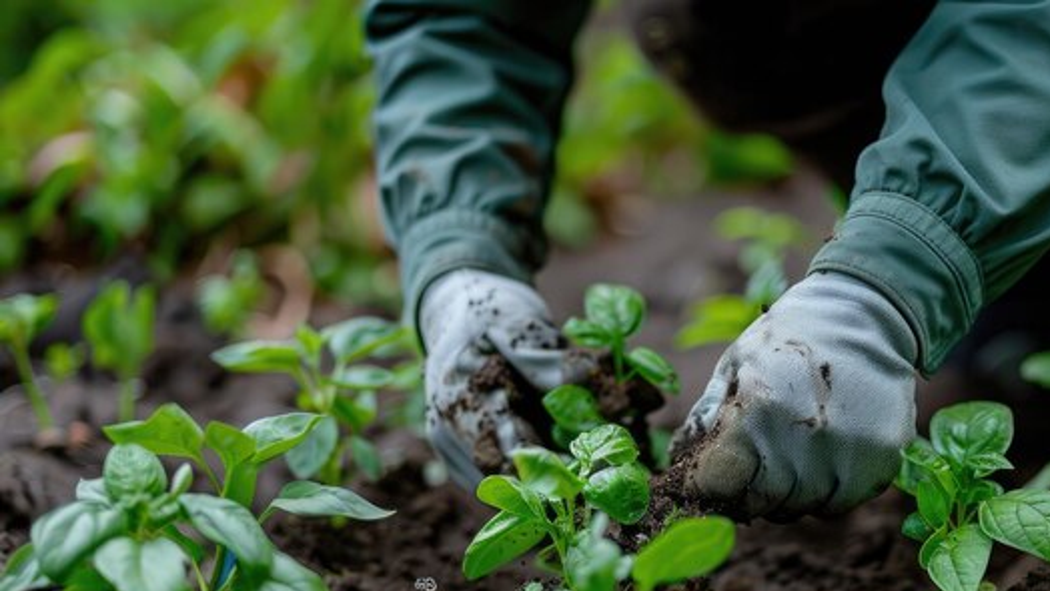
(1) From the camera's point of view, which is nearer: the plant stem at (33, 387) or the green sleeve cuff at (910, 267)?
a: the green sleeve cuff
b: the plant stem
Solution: a
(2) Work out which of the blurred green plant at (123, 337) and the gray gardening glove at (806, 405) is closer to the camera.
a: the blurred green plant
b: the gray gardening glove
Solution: b
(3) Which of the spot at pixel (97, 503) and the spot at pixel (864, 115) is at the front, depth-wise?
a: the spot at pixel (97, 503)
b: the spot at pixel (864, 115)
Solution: a
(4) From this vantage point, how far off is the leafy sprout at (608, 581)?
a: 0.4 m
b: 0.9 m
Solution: b
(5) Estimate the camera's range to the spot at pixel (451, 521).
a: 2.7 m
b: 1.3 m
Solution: b
